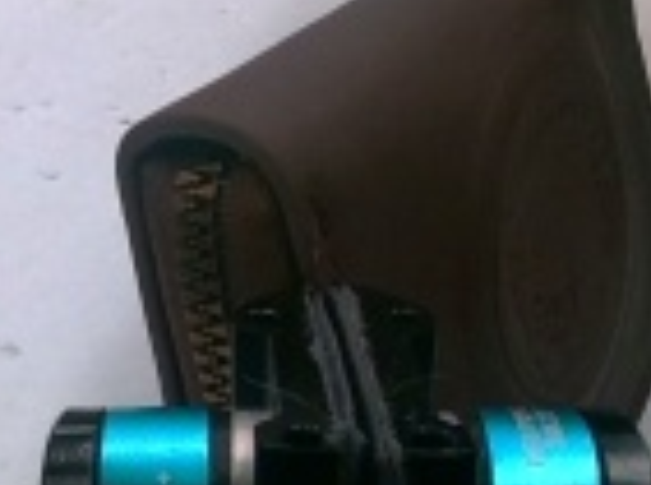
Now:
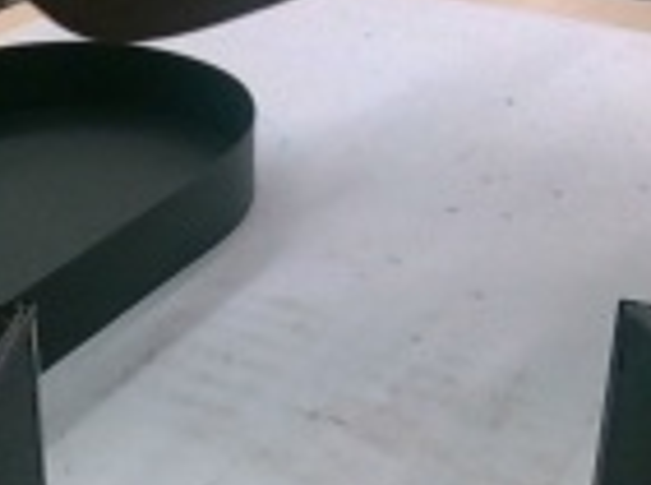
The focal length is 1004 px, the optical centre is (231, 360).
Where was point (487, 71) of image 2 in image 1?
out of view
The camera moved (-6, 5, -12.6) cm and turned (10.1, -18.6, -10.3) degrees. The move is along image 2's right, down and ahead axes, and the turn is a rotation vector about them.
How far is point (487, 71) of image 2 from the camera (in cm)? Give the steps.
Same point in image 1: out of view, so can't triangulate
Estimated depth: about 46.9 cm
